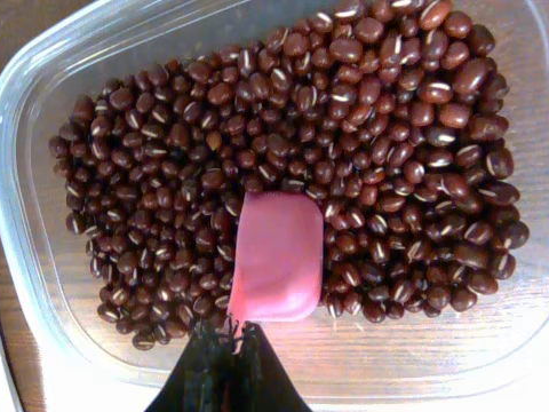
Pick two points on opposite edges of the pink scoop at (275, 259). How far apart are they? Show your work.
Actual span ≈ 2.5 cm
Edge pixels: (236, 255), (321, 264)
Span in the image = √((321 - 236)² + (264 - 255)²) = 85 px
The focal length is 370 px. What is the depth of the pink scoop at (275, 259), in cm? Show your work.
Distance = focal length · actual span / span in the image = 370 · 2.5 / 85 = 10.9 cm
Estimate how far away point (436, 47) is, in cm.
9.0
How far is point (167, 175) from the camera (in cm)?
12.6
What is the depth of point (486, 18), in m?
0.122
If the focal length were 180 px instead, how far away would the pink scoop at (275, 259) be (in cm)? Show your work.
Distance = focal length · actual span / span in the image = 180 · 2.5 / 85 = 5.3 cm
